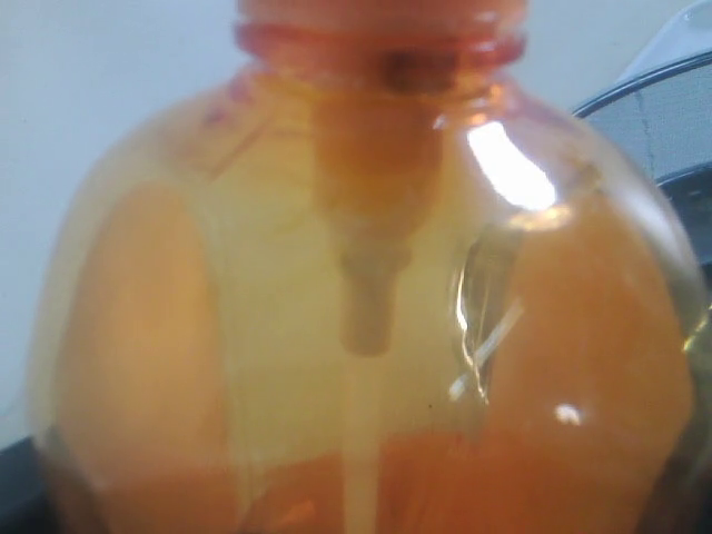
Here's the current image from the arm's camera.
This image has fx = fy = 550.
(1) does pixel 605,75 sit further than 95 cm away from the lens
Solution: no
(2) does pixel 643,99 sit further than 20 cm away from the lens
Solution: yes
(3) does pixel 703,20 sit further than 20 cm away from the lens
Solution: yes
(4) does pixel 638,46 sit further than 29 cm away from the lens
Solution: yes
(5) does pixel 648,41 sit further than 24 cm away from the lens
Solution: yes
(6) does pixel 709,106 sit further than 30 cm away from the lens
Solution: no
(7) Report the depth value at pixel 583,83. In centimeters, please. Reply in plain English.
Solution: Its depth is about 40.6 cm.
(8) How far off is pixel 583,83 from pixel 648,41 in centimeters? Reply in plain English.
Solution: 5.8 cm
